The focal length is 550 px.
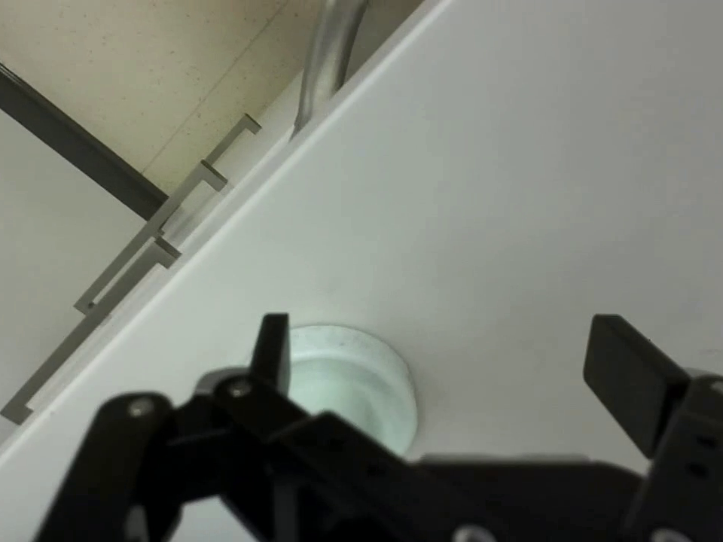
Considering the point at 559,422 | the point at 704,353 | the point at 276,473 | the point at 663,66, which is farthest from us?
the point at 559,422

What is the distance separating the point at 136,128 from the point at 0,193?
305 mm

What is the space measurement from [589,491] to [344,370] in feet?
0.72

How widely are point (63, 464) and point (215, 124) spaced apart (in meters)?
0.86

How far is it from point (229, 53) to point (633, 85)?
35.84 inches

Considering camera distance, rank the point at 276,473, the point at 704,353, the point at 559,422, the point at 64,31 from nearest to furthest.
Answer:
the point at 276,473 < the point at 704,353 < the point at 559,422 < the point at 64,31

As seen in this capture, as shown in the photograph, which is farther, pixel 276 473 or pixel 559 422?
pixel 559 422

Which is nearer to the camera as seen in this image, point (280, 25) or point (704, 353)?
point (704, 353)

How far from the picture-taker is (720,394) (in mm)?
117

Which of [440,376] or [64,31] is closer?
[440,376]

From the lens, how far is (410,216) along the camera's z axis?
0.849ft

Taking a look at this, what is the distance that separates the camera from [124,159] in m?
1.12

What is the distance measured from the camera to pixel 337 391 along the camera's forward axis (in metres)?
0.31

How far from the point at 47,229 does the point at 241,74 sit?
1.457 ft

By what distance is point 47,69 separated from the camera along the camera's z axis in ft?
3.32

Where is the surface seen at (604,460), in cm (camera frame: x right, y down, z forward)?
(15.3, 12.0, 35.8)

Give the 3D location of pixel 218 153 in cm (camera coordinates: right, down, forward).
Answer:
(-19.1, -15.7, 72.9)

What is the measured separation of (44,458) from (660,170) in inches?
14.64

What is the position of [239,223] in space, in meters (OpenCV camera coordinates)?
(-0.057, -0.022, 0.255)

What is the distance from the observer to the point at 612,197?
10.20 inches

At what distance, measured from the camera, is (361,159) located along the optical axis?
243 mm

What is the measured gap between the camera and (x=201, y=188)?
0.55 meters

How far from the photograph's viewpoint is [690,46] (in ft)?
0.74
